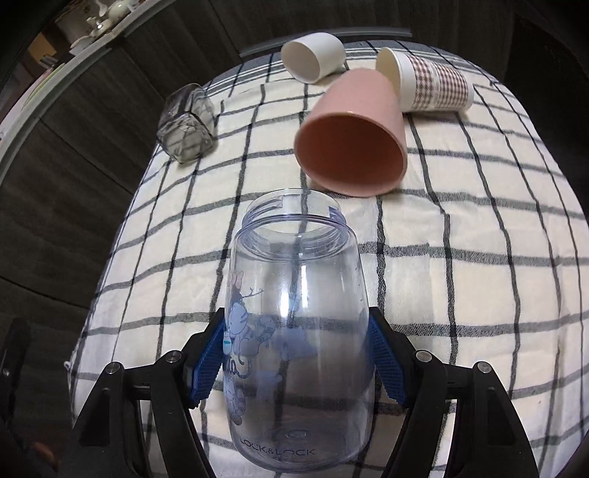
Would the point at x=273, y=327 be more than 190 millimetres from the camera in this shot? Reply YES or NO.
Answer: NO
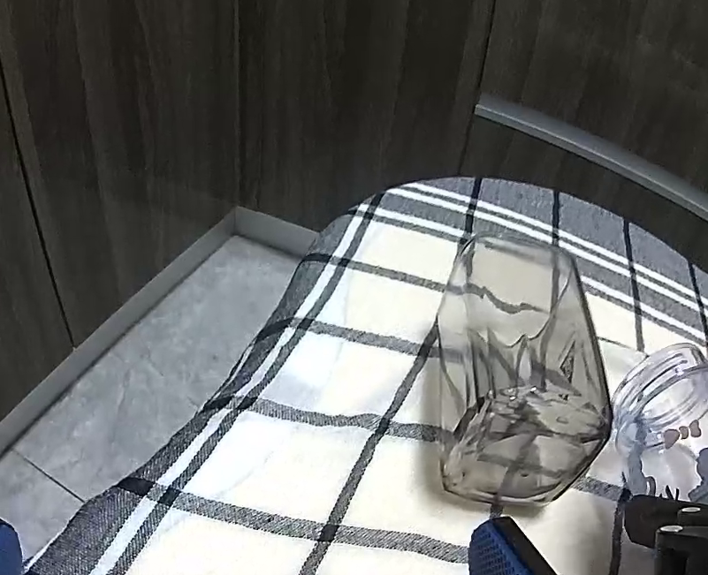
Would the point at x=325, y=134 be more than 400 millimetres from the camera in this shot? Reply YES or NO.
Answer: YES
